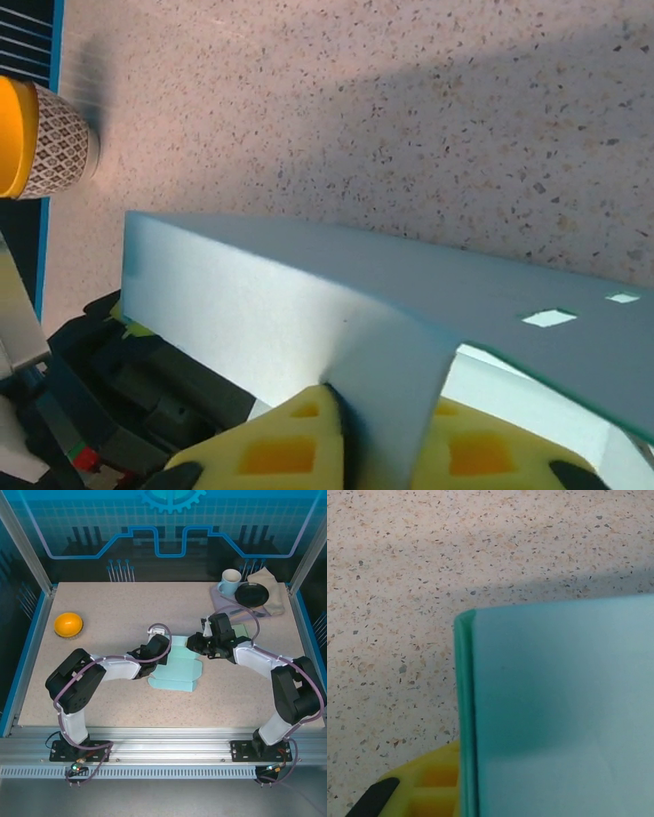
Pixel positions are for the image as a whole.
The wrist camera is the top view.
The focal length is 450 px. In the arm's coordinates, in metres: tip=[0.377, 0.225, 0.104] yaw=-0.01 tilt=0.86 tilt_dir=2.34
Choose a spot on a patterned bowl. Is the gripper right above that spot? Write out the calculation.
Patterned bowl: pixel (46, 141)
Spot straight below the gripper: (535, 360)
Error right in the image ≈ -0.411 m
Error up in the image ≈ 0.169 m
Image right, in the arm's axes = (cos(yaw), sin(yaw)) = (cos(-0.01), sin(-0.01)) = (1.000, -0.010)
Image up, in the arm's axes = (-sin(yaw), cos(yaw)) = (0.010, 1.000)
Move = error right * image right + error up * image up = -0.411 * (1.000, -0.010) + 0.169 * (0.010, 1.000) = (-0.409, 0.173) m
Target = tip + move = (0.377, 0.225) + (-0.409, 0.173) = (-0.032, 0.398) m
Distance to move = sqrt((-0.409)^2 + 0.173^2) = 0.444 m
Lined up (within 0.02 m)? 0.444 >= 0.02, so no
